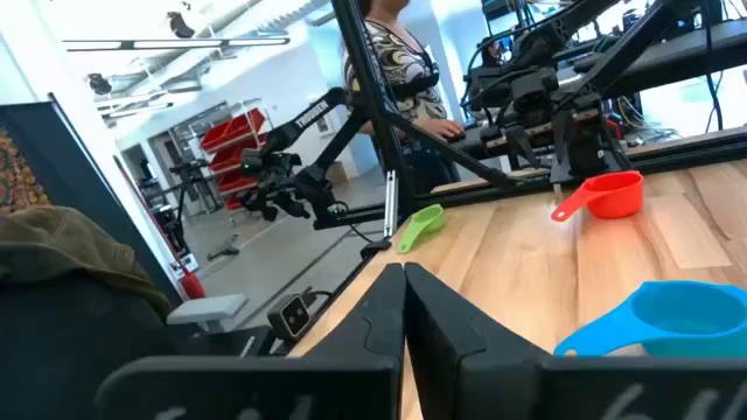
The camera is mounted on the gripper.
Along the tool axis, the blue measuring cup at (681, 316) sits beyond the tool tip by 161mm.
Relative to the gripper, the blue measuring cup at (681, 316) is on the right.
